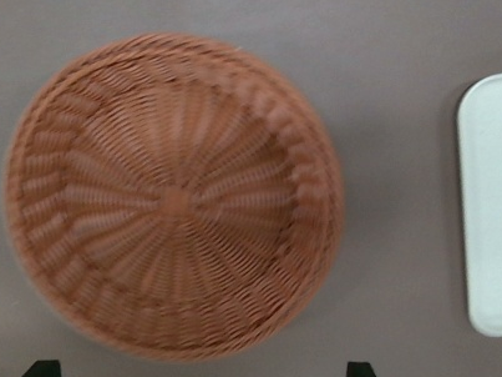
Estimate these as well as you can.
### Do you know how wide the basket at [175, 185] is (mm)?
288 mm

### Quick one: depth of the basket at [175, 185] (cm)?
Its depth is about 45.6 cm.

